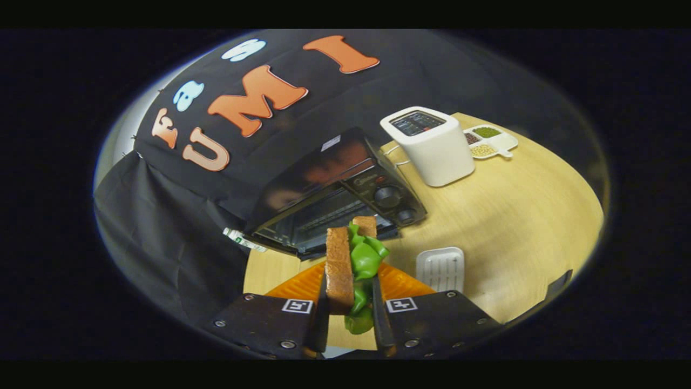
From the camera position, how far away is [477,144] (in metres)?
0.331

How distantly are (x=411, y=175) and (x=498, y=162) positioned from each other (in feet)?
0.712

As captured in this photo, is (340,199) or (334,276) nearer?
(334,276)

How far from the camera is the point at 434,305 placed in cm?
6.1

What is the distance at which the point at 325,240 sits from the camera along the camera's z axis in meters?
0.403

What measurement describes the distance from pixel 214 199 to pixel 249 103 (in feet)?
2.643

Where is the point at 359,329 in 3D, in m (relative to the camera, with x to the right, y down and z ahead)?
(0.007, 0.105, 0.094)

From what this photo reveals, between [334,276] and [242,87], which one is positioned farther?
[242,87]

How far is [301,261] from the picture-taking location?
0.425m

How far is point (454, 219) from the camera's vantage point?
10.66 inches

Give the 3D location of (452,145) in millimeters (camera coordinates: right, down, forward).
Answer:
(173, -109, 250)

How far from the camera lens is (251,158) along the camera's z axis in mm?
709

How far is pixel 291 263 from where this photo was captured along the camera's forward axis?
0.489 meters

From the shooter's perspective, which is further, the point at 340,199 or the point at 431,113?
the point at 340,199

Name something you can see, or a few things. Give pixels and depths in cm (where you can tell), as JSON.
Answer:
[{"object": "wooden table", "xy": [518, 216]}, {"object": "white ridged tray", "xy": [440, 268], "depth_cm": 23.2}, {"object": "black toaster oven", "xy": [334, 194]}, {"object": "sandwich", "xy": [351, 264], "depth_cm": 11.0}, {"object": "orange plate", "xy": [302, 284], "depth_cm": 9.7}, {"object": "white toaster", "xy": [432, 145], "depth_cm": 25.4}]

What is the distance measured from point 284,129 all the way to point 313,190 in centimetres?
52.8

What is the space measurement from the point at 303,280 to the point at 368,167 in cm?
15.2

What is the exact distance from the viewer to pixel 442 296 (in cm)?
6.7
